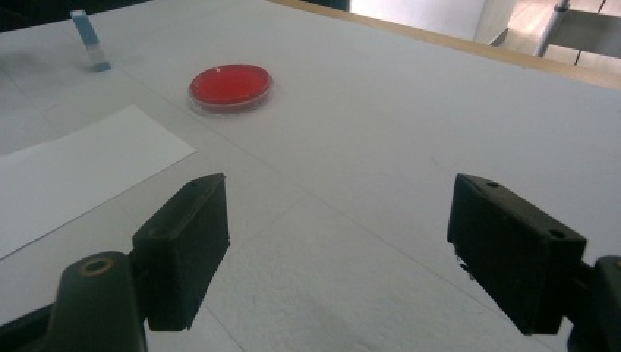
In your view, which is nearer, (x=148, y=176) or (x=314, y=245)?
(x=314, y=245)

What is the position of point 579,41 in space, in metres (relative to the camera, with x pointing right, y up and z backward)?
(1.112, 0.551, -1.306)

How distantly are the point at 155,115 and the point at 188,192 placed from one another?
24.0 cm

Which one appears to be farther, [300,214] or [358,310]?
[300,214]

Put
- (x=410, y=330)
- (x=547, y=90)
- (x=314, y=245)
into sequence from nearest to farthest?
(x=410, y=330)
(x=314, y=245)
(x=547, y=90)

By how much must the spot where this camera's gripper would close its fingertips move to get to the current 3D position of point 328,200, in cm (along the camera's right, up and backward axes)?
(0.3, -1.0, -9.5)

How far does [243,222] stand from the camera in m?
0.196

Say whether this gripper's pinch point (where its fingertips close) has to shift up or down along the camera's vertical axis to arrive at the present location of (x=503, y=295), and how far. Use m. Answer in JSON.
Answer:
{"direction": "down", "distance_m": 0.023}

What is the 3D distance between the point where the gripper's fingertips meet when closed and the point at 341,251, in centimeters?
7.6

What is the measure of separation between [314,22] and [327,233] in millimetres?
381

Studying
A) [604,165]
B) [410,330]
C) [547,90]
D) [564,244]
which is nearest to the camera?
[564,244]

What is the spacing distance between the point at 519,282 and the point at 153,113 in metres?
0.302

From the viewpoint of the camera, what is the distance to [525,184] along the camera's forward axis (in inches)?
8.48

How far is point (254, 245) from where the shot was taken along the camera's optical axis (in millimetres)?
183

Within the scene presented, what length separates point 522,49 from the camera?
1894 mm

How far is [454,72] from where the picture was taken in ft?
1.112

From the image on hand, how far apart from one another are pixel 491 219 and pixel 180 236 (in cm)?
7.3

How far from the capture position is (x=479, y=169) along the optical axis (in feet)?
0.745

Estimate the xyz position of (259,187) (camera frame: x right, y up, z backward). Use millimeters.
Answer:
(-34, -8, -218)

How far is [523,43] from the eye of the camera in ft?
6.421

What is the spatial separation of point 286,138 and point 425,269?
0.144 meters

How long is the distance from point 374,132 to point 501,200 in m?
0.190

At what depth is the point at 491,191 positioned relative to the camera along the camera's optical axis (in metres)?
0.083

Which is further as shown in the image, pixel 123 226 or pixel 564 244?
pixel 123 226

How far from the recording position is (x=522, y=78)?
1.069 feet

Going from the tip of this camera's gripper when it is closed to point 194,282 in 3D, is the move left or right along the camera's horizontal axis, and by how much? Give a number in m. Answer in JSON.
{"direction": "left", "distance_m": 0.035}

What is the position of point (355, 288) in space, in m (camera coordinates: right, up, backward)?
(0.023, -0.058, -0.162)
